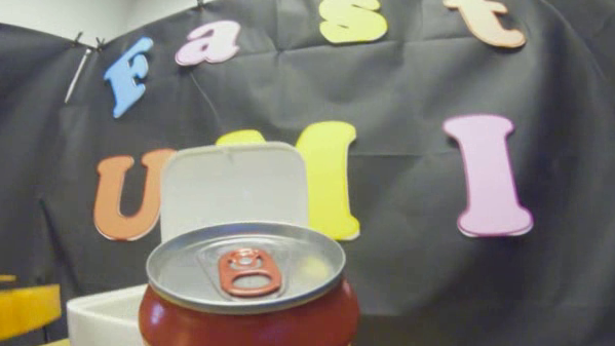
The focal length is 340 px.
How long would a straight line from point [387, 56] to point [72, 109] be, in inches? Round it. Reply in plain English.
Around 46 inches, point to point.
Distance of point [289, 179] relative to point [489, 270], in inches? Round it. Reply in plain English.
Looks like 19 inches.
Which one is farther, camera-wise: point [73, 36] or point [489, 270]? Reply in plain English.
Point [73, 36] is farther.
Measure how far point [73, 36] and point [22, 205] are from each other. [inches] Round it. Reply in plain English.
40 inches or so.
